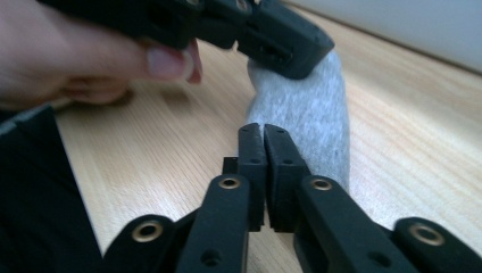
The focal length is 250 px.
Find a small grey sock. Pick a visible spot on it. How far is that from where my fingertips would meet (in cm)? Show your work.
Where the fingertips would meet: at (260, 150), depth ≈ 11.2 cm
Small grey sock: at (300, 105), depth ≈ 9.9 cm
Ahead = object depth − fingertip depth = 9.9 − 11.2 = -1.3 cm
Right of the fingertips ≈ 1.5 cm
Down from the fingertips ≈ -1.9 cm
Straight-line distance = √(ahead² + right² + down²) = √((-1.3)² + 1.5² + (-1.9)²) = 2.7 cm
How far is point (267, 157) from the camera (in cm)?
8.6
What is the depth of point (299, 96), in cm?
10.1
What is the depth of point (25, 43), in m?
0.090
